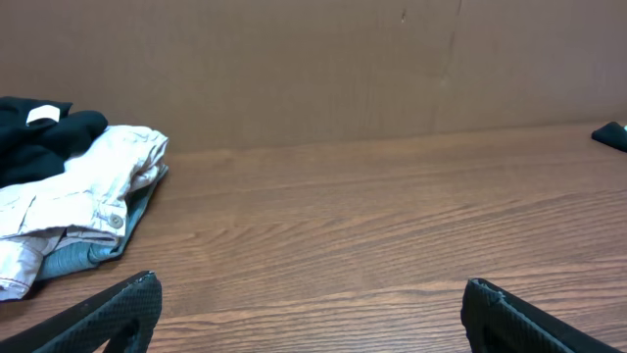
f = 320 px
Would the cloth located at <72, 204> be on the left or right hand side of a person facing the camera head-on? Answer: Right
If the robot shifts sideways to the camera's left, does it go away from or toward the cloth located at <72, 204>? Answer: Toward
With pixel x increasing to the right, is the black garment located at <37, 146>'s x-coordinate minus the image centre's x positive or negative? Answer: Negative
